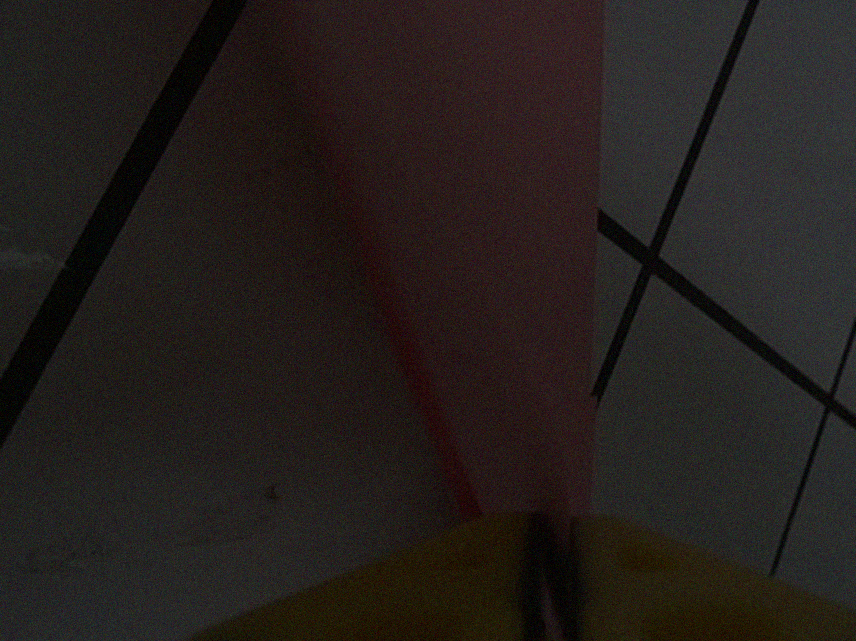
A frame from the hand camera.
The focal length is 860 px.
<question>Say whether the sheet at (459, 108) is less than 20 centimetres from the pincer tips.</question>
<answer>yes</answer>
